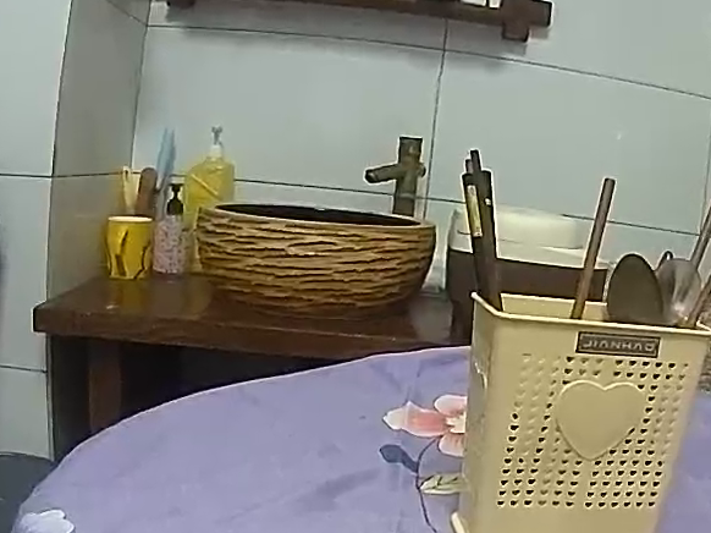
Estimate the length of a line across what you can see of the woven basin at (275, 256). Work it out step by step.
Real size ≈ 34.8 cm
Edges: (197, 250), (427, 271)
Apparent size = √((427 - 197)² + (271 - 250)²) = 231 px
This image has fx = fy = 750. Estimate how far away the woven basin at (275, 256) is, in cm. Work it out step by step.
Depth = focal length · real size / apparent size = 750 · 34.8 / 231 = 113.0 cm
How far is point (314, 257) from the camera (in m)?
1.029
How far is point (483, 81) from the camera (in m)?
1.422
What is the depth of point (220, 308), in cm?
107.5
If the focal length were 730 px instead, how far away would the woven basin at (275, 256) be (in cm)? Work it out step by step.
Depth = focal length · real size / apparent size = 730 · 34.8 / 231 = 110.0 cm
